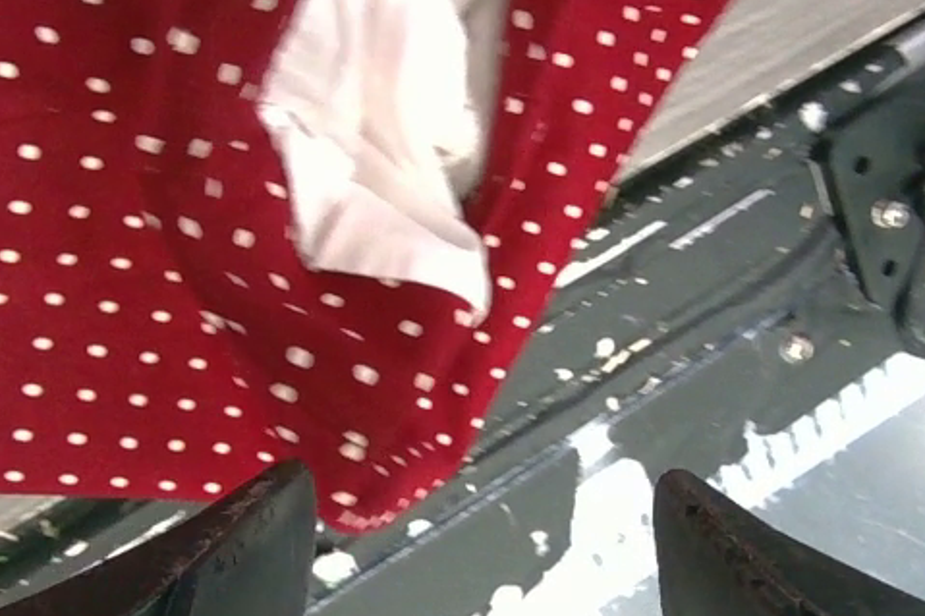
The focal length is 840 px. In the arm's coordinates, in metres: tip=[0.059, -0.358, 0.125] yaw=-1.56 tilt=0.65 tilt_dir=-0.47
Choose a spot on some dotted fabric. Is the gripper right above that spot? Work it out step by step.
Dotted fabric: pixel (2, 304)
Spot straight below the gripper: (389, 381)
Error right in the image ≈ -0.091 m
Error up in the image ≈ 0.020 m
Image right, in the arm's axes = (cos(yaw), sin(yaw)) = (cos(-1.56), sin(-1.56)) = (0.011, -1.000)
Image up, in the arm's axes = (-sin(yaw), cos(yaw)) = (1.000, 0.011)
Move = error right × image right + error up × image up = -0.091 × (0.011, -1.000) + 0.020 × (1.000, 0.011) = (0.019, 0.091) m
New position = tip + move = (0.059, -0.358) + (0.019, 0.091) = (0.078, -0.267) m
Length of the move = √(0.019² + 0.091²) = 0.093 m
Lined up (within 0.02 m)? 0.093 ≥ 0.02, so no
